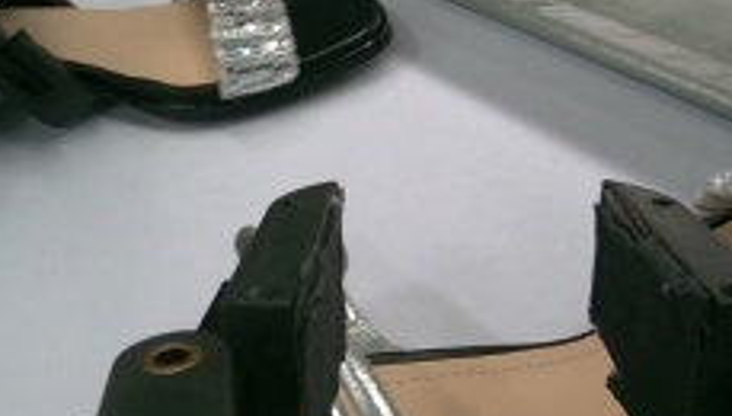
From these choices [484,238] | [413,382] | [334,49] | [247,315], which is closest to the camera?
[247,315]

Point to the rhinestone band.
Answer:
[241,14]

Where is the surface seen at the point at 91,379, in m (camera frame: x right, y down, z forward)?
(-0.085, 0.053, 0.222)

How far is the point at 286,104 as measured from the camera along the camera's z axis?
0.296m

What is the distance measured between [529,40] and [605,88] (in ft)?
0.146

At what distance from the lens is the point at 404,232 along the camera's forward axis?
239 mm

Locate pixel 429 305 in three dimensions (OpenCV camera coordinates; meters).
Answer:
(0.020, 0.030, 0.218)

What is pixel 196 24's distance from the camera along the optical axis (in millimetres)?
311

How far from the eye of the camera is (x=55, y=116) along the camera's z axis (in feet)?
0.950

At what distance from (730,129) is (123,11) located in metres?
0.260

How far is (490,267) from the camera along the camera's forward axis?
0.734ft

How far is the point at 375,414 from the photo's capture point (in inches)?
4.51

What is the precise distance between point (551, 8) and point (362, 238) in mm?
146

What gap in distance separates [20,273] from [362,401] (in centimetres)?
19.4

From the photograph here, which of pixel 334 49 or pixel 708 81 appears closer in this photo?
pixel 708 81

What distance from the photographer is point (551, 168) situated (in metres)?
0.248

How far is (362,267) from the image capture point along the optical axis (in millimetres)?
232

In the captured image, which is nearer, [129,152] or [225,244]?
[225,244]
